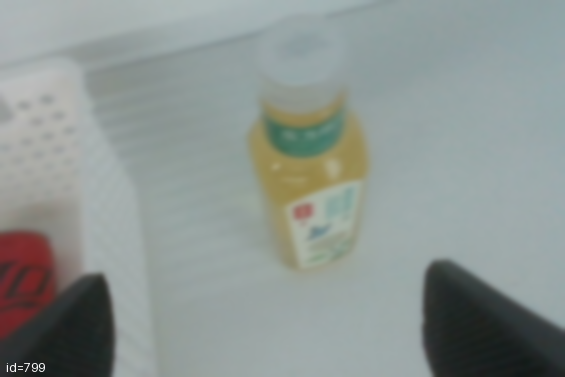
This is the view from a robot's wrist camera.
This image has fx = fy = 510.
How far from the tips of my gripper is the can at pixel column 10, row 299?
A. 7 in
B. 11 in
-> B
